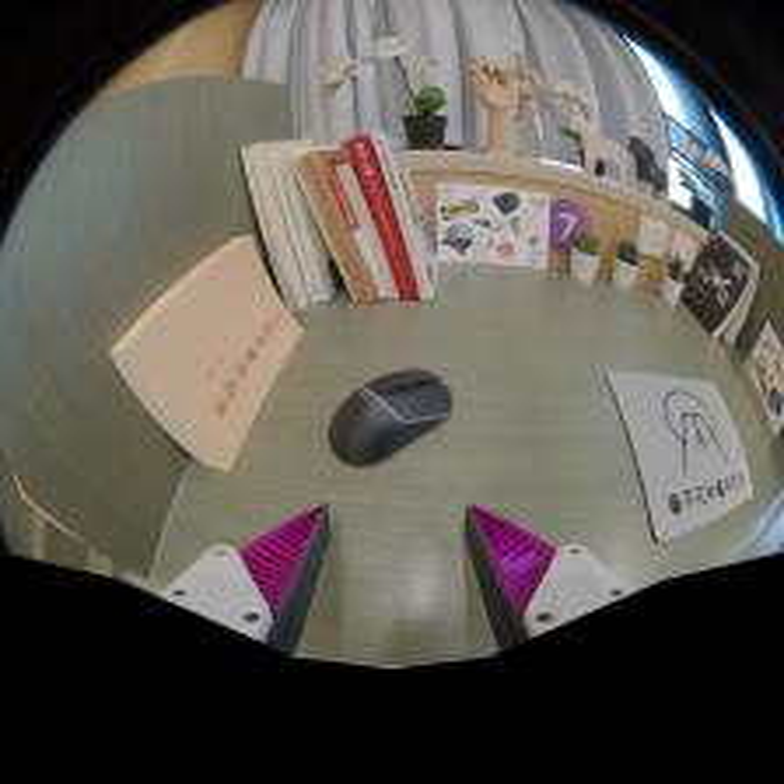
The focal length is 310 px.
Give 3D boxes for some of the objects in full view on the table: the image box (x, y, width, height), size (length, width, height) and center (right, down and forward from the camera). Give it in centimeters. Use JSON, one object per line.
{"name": "black computer mouse", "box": [329, 371, 123, 95], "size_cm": [10.3, 5.0, 3.8], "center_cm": [0.0, 2.1, 25.0]}

